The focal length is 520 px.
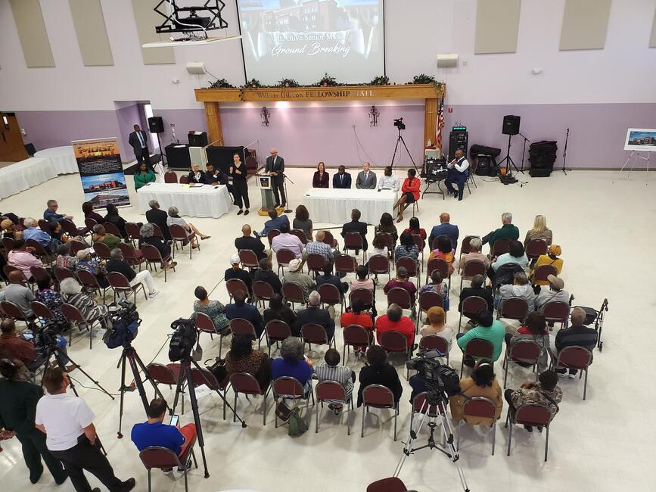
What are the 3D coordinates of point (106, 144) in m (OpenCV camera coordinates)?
(-5.47, -2.49, 12.82)

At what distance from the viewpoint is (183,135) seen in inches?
657

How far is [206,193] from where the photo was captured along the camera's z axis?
471 inches

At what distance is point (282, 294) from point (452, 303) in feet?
8.79

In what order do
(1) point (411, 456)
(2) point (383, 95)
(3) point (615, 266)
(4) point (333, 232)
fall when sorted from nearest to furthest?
(1) point (411, 456) → (3) point (615, 266) → (4) point (333, 232) → (2) point (383, 95)

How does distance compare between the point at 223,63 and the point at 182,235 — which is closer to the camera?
the point at 182,235

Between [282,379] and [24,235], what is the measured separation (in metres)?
6.86

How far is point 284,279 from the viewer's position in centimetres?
758

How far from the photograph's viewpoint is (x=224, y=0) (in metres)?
14.5

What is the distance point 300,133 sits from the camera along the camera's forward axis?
1569cm

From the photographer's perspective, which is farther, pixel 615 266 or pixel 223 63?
pixel 223 63

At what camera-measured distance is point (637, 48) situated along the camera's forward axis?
42.0 feet

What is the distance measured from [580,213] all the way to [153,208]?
899 centimetres

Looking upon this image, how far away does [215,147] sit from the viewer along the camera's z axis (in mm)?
15188

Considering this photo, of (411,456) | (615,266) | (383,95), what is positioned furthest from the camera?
(383,95)

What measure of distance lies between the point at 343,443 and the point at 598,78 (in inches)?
477

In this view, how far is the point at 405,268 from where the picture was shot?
24.0ft

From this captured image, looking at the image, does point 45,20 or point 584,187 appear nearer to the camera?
point 584,187

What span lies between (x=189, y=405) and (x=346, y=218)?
19.9 feet

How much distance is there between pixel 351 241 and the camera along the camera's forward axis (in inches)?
359

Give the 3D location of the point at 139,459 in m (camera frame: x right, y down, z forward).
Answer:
(-2.01, 2.27, 5.53)

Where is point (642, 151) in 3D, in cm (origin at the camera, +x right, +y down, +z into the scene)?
(830, -248, 1369)

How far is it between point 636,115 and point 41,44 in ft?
57.4
